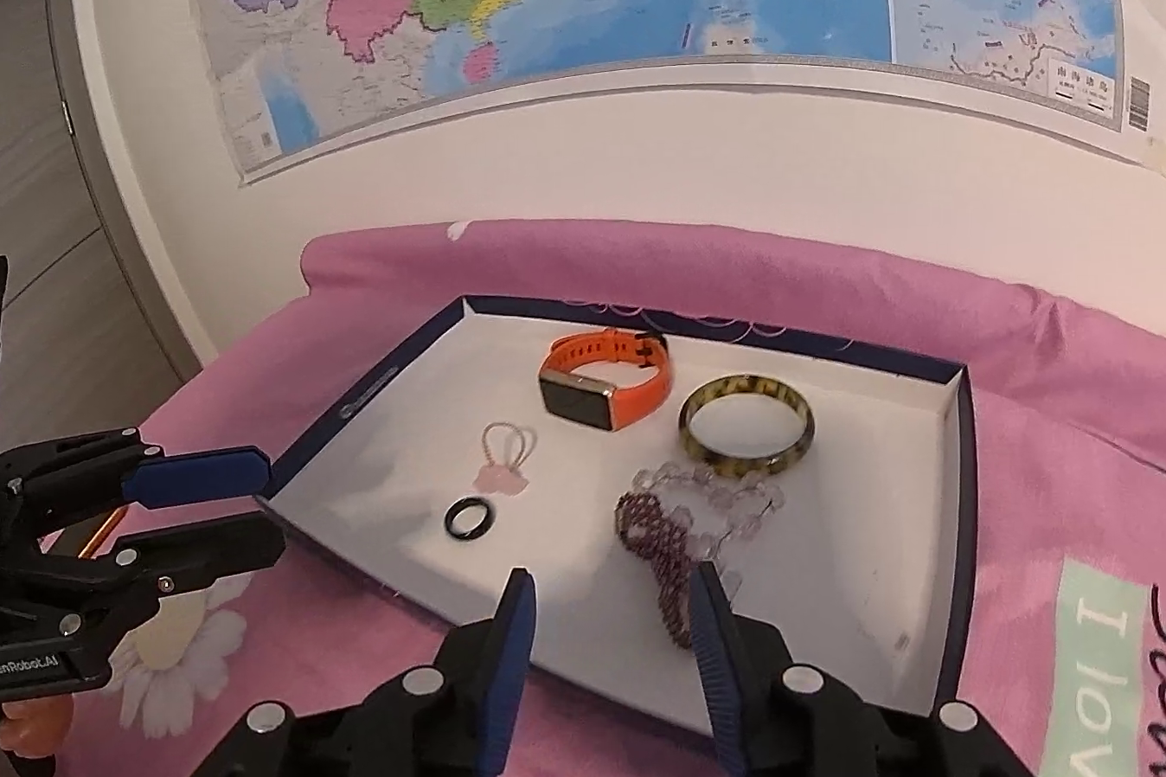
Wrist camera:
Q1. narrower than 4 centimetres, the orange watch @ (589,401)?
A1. No.

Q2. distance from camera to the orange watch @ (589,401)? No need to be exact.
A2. 24 centimetres.

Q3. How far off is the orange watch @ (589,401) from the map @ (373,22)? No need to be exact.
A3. 40 centimetres.

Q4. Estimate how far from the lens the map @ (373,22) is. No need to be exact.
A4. 31 centimetres.

